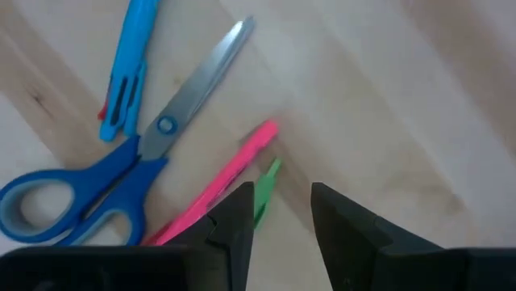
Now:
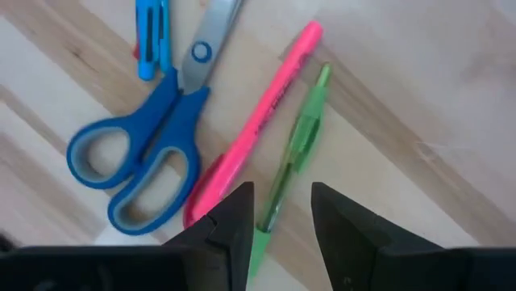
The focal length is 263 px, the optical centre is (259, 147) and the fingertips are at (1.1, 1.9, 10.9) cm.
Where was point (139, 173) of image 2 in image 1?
[79, 228]
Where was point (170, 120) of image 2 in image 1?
[122, 183]
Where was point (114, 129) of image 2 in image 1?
[62, 182]
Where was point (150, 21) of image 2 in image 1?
[123, 89]
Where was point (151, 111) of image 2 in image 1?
[105, 169]
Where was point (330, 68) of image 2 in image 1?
[280, 161]
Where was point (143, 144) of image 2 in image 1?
[90, 200]
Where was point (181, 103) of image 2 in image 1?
[136, 167]
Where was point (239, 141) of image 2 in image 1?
[191, 209]
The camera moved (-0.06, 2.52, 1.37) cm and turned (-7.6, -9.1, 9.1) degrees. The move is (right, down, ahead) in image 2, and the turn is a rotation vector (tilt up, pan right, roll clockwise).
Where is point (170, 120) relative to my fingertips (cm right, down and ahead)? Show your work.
In image 1: (122, 183)
Lens distortion: small
Corrected for the turn = (122, 183) rotated by (7.6, 9.1, -9.1) degrees = (177, 163)
Shift in y = 163 - 120 = 43 px
Pixels from centre = 163 - 147 = 16 px
Depth = (focal length * move down - pixels from centre * move ahead) / shift = (263 * 2.52 - 16 * 1.37) / 43 = (662.76 - 21.92) / 43 = 640.84 / 43 = 14.9 cm
Right of the camera = (x - centre x) * depth / focal length = (170 - 259) * 14.9 / 263 = -5.0 cm
Down from the camera = (y - centre y) * depth / focal length = (120 - 147) * 14.9 / 263 = -1.5 cm
Offset = (right, down, depth) - fingertips = (-5.0, -1.5, 14.9) - (1.1, 1.9, 10.9) = (-6.1, -3.4, 4.0) cm
Between the fingers? no
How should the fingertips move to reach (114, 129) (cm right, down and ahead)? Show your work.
In image 1: (62, 182)
Lens distortion: small
Corrected for the turn = (62, 182) rotated by (7.6, 9.1, -9.1) degrees = (127, 170)
Shift in y = 170 - 129 = 41 px
Pixels from centre = 170 - 147 = 23 px
Depth = (focal length * move down - pixels from centre * move ahead) / shift = (263 * 2.52 - 23 * 1.37) / 41 = (662.76 - 31.51) / 41 = 631.25 / 41 = 15.4 cm
Right of the camera = (x - centre x) * depth / focal length = (114 - 259) * 15.4 / 263 = -8.5 cm
Down from the camera = (y - centre y) * depth / focal length = (129 - 147) * 15.4 / 263 = -1.1 cm
Offset = (right, down, depth) - fingertips = (-8.5, -1.1, 15.4) - (1.1, 1.9, 10.9) = (-9.6, -3.0, 4.5) cm
Between the fingers? no
